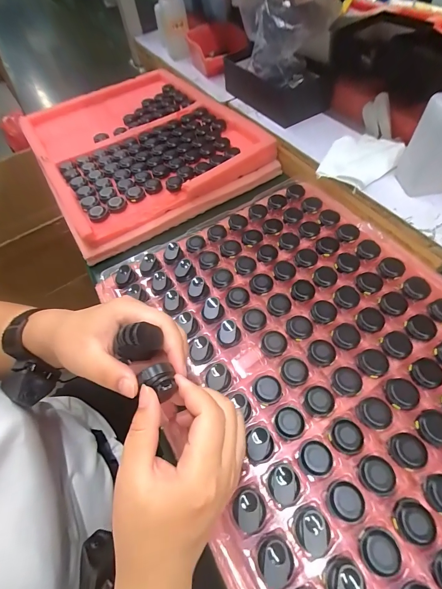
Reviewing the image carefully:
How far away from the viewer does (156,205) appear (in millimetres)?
475

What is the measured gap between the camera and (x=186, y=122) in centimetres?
58.4

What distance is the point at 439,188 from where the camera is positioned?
38.5cm

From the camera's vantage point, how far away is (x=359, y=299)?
0.35 meters

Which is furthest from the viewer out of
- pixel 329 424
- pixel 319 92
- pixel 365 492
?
pixel 319 92

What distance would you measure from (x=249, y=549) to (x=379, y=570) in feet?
0.32

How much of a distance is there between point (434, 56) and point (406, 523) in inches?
26.49

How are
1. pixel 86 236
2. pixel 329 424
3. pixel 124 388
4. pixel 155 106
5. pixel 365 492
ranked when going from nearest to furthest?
pixel 124 388 → pixel 365 492 → pixel 329 424 → pixel 86 236 → pixel 155 106

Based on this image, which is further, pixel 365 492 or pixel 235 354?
pixel 235 354

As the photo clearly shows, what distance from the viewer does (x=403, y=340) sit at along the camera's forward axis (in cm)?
32.0

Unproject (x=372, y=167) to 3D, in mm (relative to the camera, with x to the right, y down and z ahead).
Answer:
(219, -184, 421)

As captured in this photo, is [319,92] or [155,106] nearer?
[319,92]

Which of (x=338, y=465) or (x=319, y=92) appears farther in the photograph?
(x=319, y=92)

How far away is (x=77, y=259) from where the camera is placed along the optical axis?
0.78 m

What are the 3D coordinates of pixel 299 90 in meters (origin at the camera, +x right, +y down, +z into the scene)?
(0.140, -0.362, 0.516)

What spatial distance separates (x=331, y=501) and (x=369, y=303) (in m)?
0.21

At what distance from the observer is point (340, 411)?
29.0 centimetres

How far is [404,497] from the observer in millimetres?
245

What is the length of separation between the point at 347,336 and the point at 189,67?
29.61 inches

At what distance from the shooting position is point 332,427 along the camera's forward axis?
0.921 feet

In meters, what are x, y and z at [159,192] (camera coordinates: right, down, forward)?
(-0.101, -0.168, 0.479)

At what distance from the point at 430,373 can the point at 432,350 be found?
2.6 centimetres

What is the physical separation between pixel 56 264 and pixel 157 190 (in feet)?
1.48
